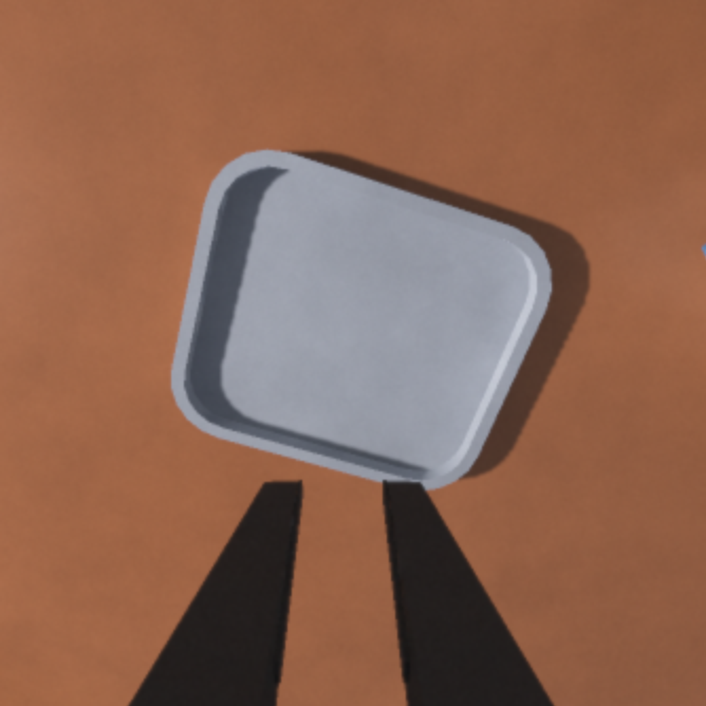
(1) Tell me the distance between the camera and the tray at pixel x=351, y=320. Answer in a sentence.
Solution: The camera sees the tray at pixel x=351, y=320 at a depth of 21.0 centimetres.
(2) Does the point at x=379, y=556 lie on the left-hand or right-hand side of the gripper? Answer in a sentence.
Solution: The lateral correction needed for the point at x=379, y=556 is to the right.
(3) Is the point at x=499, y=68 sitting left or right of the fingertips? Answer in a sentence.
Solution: With respect to the fingers, the point at x=499, y=68 is located on the right.
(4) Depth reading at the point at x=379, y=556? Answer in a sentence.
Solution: The point at x=379, y=556 is at a depth of 25.8 centimetres.
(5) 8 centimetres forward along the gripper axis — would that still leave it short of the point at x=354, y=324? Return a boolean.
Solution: true
